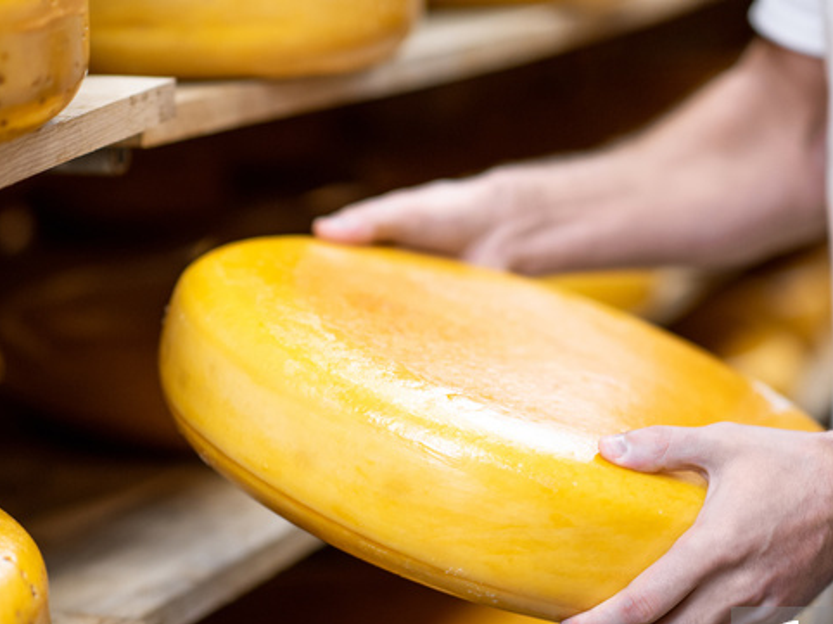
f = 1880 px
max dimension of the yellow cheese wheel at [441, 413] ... 34 centimeters.
